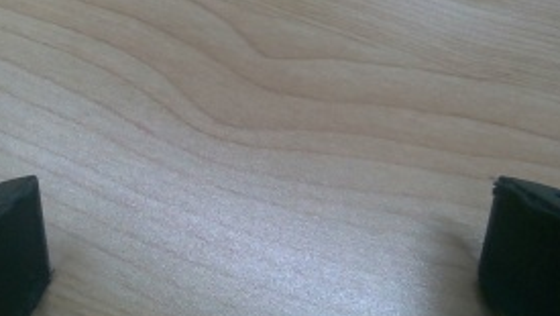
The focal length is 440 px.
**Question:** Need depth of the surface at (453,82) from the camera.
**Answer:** 12.7 cm

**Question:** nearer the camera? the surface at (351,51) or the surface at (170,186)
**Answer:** the surface at (170,186)

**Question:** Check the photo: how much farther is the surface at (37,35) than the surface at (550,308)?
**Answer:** 4.4 cm

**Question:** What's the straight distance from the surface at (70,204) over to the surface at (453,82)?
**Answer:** 10.4 cm

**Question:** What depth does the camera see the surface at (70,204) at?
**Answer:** 9.8 cm

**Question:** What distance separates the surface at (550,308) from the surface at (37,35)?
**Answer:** 13.4 cm

